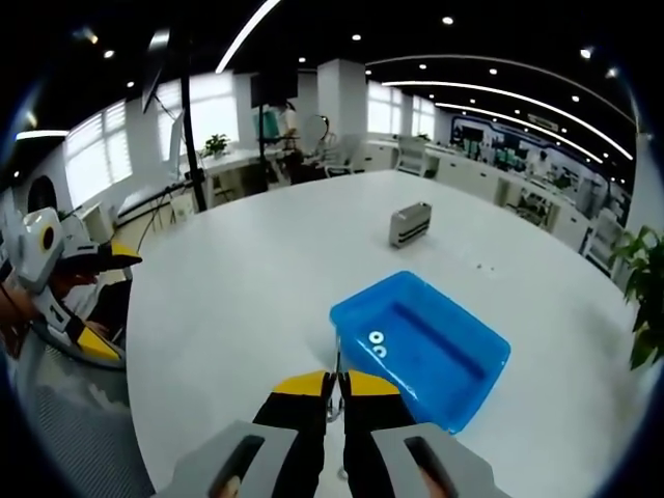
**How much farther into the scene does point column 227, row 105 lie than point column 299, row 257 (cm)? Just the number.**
258.7

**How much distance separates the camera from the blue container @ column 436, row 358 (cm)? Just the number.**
21.4

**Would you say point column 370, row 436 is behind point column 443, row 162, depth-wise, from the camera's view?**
no

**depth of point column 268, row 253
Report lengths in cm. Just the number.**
39.3

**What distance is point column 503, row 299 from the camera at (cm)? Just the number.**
28.5

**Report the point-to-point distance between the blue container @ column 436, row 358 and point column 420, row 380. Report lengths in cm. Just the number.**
3.5

